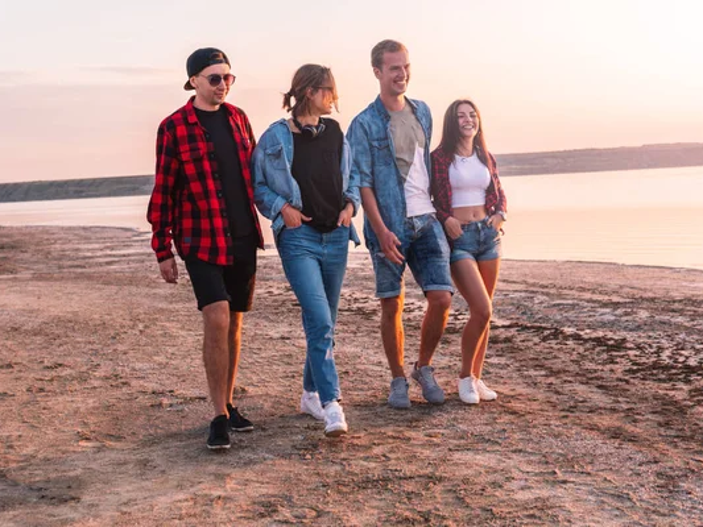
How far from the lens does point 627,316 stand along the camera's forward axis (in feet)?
28.6

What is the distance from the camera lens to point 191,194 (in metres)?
4.51

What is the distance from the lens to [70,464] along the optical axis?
451 centimetres

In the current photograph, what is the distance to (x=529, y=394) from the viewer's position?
5766mm

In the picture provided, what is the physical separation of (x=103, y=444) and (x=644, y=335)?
4.92m

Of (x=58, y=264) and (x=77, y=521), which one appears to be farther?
(x=58, y=264)

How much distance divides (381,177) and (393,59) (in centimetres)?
66

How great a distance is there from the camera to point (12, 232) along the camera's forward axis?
32.2 meters

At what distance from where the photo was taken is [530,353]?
7.22 m

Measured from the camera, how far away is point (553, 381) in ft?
20.2

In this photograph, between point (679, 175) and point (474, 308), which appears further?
point (679, 175)

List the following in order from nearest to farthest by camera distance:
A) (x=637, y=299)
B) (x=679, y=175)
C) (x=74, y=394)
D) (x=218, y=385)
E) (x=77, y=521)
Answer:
(x=77, y=521) → (x=218, y=385) → (x=74, y=394) → (x=637, y=299) → (x=679, y=175)

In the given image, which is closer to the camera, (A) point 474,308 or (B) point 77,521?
(B) point 77,521

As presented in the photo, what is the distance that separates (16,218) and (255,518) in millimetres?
55927

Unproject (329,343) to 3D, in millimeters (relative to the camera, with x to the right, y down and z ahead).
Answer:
(-116, 412, 4582)

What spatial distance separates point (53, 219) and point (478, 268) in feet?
150

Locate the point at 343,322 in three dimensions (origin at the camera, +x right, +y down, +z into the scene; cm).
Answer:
(-8, 60, 909)

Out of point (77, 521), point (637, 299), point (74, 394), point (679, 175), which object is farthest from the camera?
point (679, 175)

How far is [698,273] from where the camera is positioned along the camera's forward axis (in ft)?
39.5

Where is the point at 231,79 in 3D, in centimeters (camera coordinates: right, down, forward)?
(-62, -95, 456)

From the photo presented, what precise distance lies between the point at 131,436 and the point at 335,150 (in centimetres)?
198

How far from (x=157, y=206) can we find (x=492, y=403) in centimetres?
239

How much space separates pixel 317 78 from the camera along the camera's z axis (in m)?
4.52
